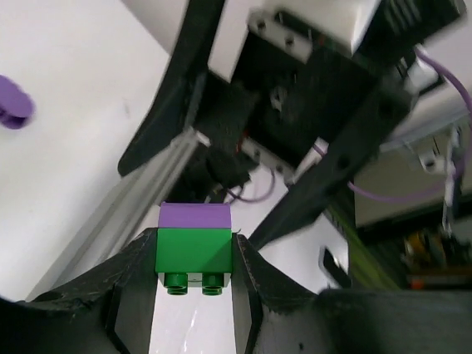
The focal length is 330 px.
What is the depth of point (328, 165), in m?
0.171
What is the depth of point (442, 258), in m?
4.049
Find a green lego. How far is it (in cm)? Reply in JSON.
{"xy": [193, 250], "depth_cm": 13.5}
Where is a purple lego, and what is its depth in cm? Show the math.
Location: (195, 216)
Edges: (159, 215), (230, 215)
Size in pixels = 230 - 159 = 71 px
Real size ≈ 3.1 cm
Depth = focal length × real size / size in pixels = 330 × 3.1 / 71 = 14.4 cm
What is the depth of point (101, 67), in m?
0.572
